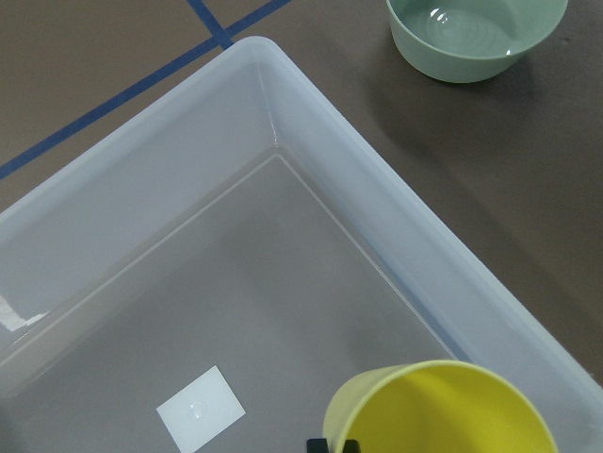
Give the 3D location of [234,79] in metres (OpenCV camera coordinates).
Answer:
(-0.036, -0.079, 0.233)

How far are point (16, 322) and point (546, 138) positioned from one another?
37.1 centimetres

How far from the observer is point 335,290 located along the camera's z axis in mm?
283

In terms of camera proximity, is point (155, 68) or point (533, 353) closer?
point (533, 353)

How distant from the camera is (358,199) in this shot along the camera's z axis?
0.256 m

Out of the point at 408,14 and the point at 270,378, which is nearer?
the point at 270,378

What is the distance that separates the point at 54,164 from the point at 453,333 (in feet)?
0.983

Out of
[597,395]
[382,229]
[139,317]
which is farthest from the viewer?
[139,317]

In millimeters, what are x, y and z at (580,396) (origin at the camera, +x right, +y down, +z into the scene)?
(117, 70, 182)

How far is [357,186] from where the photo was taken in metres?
0.242

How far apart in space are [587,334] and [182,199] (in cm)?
27.1

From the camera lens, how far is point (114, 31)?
34.8 centimetres

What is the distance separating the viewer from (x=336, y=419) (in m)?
0.176

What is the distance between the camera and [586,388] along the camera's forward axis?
179mm

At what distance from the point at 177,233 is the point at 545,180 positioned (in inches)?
9.90

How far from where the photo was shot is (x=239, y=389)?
0.271m

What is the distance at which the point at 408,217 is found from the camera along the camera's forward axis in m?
0.212

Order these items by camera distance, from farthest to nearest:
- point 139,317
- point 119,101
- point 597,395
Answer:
point 119,101
point 139,317
point 597,395

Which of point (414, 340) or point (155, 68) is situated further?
point (155, 68)

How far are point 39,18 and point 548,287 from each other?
1.424ft

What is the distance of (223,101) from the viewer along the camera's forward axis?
9.53 inches

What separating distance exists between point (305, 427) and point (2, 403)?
193 mm

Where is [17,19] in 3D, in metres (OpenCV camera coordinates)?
(-0.234, -0.173, 0.358)
